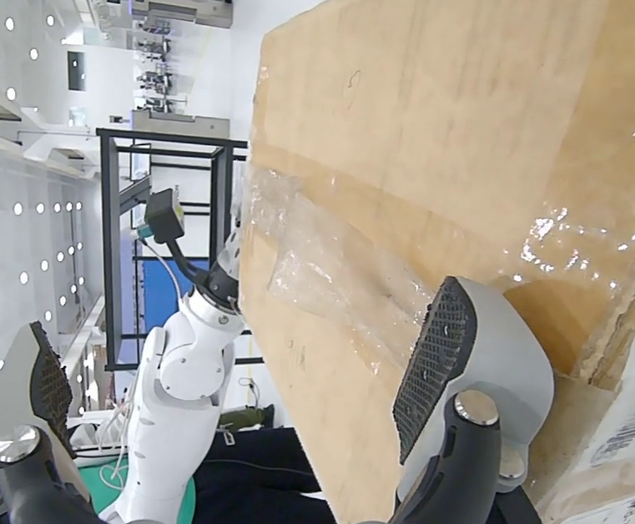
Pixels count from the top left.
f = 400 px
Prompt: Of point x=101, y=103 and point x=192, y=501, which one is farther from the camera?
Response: Point x=101, y=103, I'd say.

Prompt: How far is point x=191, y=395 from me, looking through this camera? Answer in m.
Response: Looks like 0.45 m.

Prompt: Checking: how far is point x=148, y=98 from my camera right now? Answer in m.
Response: About 5.37 m.

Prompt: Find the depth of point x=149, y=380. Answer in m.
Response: Close to 0.44 m.

